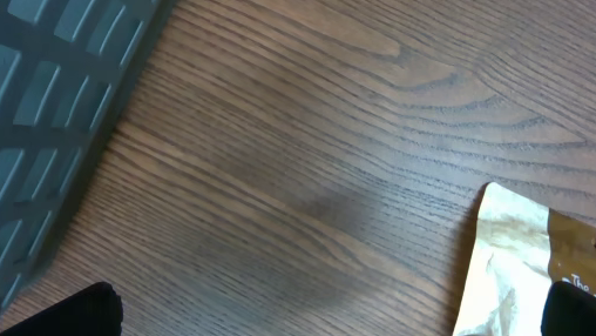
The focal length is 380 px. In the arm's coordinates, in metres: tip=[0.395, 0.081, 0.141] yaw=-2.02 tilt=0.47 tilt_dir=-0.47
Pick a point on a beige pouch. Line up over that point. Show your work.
Beige pouch: pixel (540, 249)
Where the gripper would land: (321, 227)
Offset right in the picture: about 0.131 m
Offset up in the picture: about -0.011 m
Picture right, in the arm's axes = (cos(yaw), sin(yaw)) = (cos(-2.02), sin(-2.02)) = (-0.434, -0.901)
Picture up, in the arm's axes = (-sin(yaw), cos(yaw)) = (0.901, -0.434)
Move = offset right * picture right + offset up * picture up = 0.131 * (-0.434, -0.901) + (-0.011) * (0.901, -0.434) = (-0.067, -0.113) m
New position = tip + move = (0.395, 0.081) + (-0.067, -0.113) = (0.328, -0.032) m
Distance to move = sqrt((-0.067)^2 + (-0.113)^2) = 0.131 m
Already lined up (within 0.02 m)? 0.131 >= 0.02, so no
